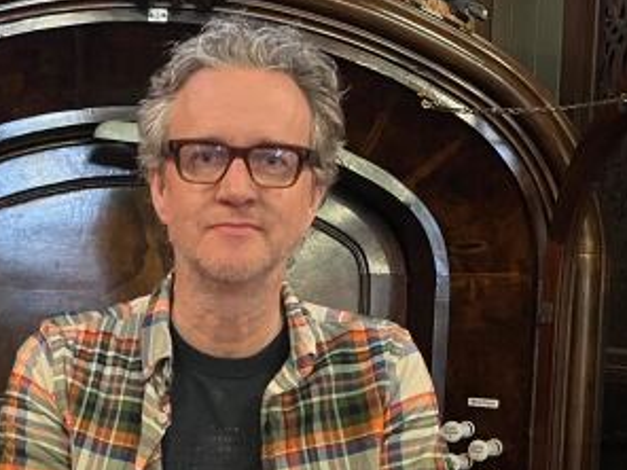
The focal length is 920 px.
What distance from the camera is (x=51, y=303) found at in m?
2.26

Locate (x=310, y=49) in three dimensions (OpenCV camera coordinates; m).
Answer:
(-0.01, -0.24, 1.24)

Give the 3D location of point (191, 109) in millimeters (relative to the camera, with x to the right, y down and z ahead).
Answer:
(-153, -155, 1149)

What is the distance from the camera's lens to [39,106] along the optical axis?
2.11 metres

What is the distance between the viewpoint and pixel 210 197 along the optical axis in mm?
1131

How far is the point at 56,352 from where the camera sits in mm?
1173

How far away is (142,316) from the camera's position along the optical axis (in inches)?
48.5

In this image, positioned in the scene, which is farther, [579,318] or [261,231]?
[579,318]

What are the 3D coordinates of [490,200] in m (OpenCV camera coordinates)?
(0.41, -0.08, 2.26)

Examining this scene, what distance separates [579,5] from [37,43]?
1.27 meters

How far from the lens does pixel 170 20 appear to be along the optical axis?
191 cm

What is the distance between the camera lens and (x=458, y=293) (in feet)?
7.57

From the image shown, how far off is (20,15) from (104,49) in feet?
0.78

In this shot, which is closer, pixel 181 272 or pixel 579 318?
pixel 181 272

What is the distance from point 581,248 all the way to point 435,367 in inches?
17.9

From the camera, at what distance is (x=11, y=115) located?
211 cm

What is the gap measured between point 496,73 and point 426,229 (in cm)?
42

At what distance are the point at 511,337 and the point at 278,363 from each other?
45.7 inches

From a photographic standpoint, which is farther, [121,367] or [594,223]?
[594,223]

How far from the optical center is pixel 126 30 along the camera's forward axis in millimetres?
2024

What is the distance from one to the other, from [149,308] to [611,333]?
112cm
